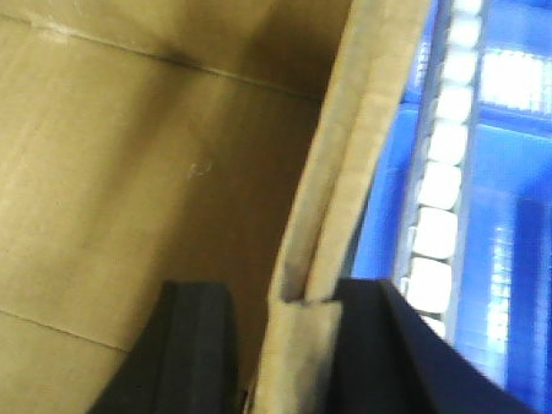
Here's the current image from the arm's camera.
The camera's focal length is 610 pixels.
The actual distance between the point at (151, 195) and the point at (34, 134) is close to 71 mm.
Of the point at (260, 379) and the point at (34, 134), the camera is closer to the point at (260, 379).
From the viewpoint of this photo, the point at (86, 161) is 309 mm away.
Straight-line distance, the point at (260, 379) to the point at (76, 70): 268 mm.
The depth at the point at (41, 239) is 295 mm.
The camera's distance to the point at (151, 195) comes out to 304 mm.
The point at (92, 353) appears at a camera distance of 280 mm.
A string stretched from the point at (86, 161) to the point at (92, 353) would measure 95 mm.
